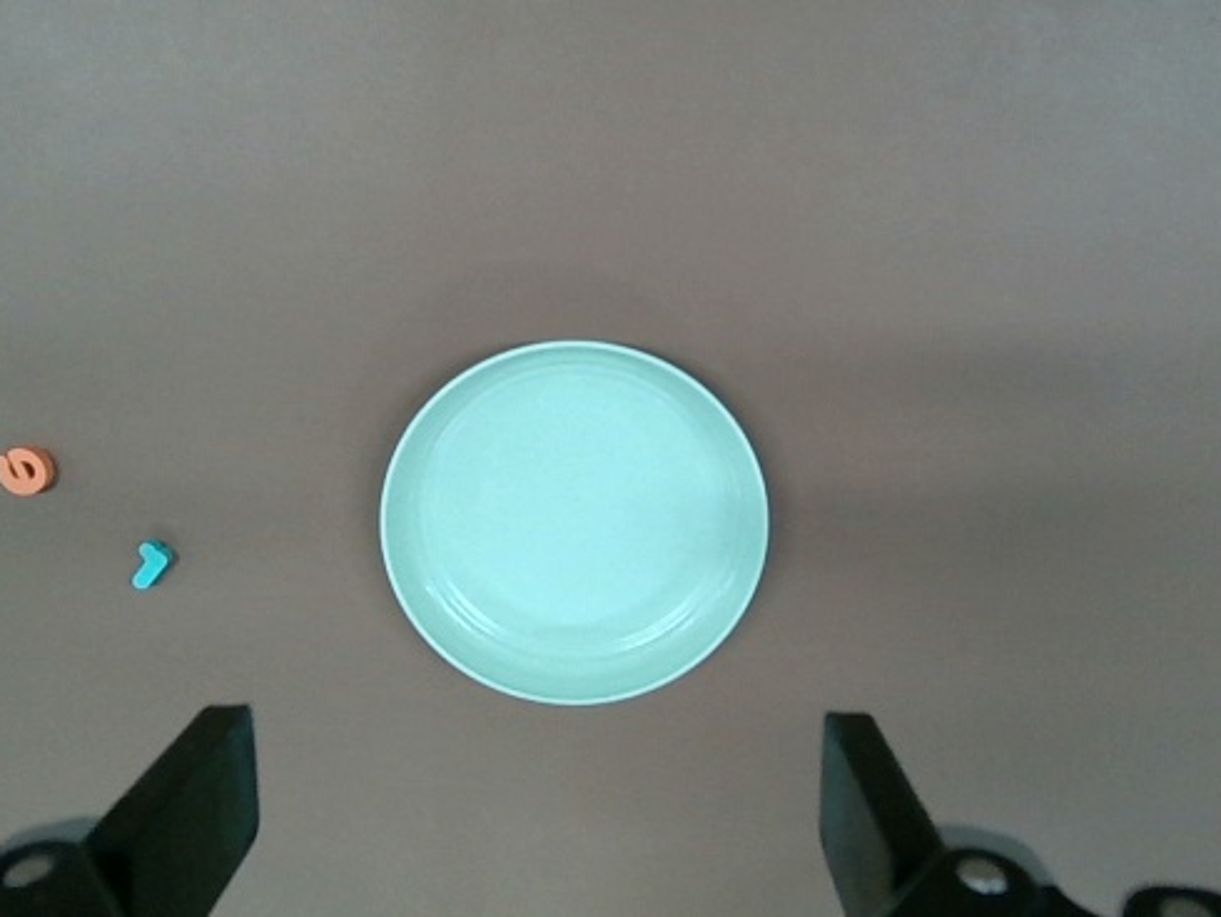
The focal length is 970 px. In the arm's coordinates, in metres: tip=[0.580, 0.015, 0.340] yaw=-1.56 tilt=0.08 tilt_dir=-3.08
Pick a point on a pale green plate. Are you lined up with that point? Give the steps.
Pale green plate: at (574, 522)
Going straight down, the gripper lands at: (581, 371)
Error right in the picture ≈ -0.006 m
Error up in the picture ≈ -0.083 m
Picture right, in the arm's axes = (cos(yaw), sin(yaw)) = (cos(-1.56), sin(-1.56)) = (0.011, -1.000)
Picture up, in the arm's axes = (-sin(yaw), cos(yaw)) = (1.000, 0.011)
Move = error right × picture right + error up × picture up = -0.006 × (0.011, -1.000) + (-0.083) × (1.000, 0.011) = (-0.083, 0.005) m
Target = tip + move = (0.580, 0.015) + (-0.083, 0.005) = (0.497, 0.020) m
Length of the move = √((-0.083)² + 0.005²) = 0.083 m
Lined up (within 0.02 m)? 0.083 ≥ 0.02, so no
